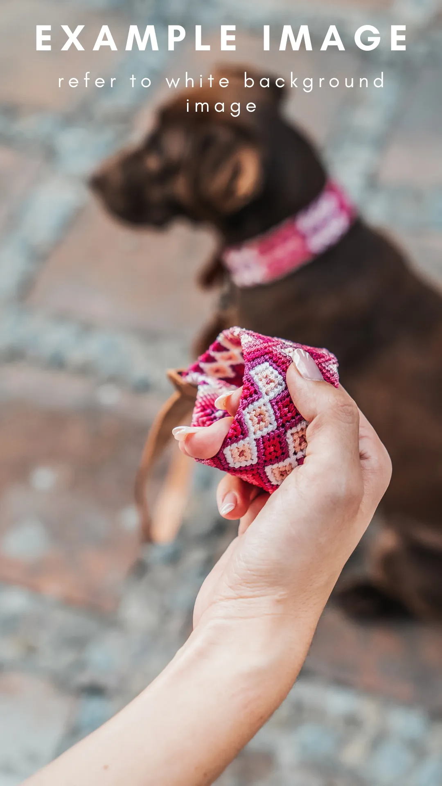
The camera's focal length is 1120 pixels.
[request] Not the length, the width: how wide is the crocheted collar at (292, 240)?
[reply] approx. 4.2 cm
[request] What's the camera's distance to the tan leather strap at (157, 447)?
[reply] approx. 70.3 cm
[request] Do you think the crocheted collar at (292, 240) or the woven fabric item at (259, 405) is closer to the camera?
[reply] the woven fabric item
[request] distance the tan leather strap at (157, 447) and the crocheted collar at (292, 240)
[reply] approx. 36.8 cm
